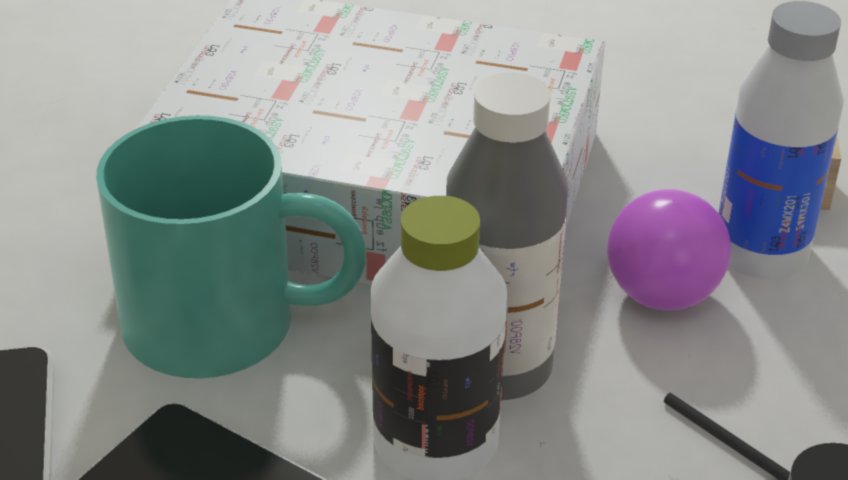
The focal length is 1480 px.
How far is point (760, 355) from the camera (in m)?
0.68
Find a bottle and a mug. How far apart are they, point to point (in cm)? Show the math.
Bottle: at (517, 217), depth ≈ 58.8 cm
Mug: at (210, 265), depth ≈ 62.1 cm
Offset in the image plane ≈ 12.8 cm
Depth offset = 62.1 - 58.8 = 3.3 cm
Total distance = √(offset in the image plane² + depth offset²) = √(12.8² + 3.3²) = 13.2 cm
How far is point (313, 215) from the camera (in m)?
0.64
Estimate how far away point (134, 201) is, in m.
0.67
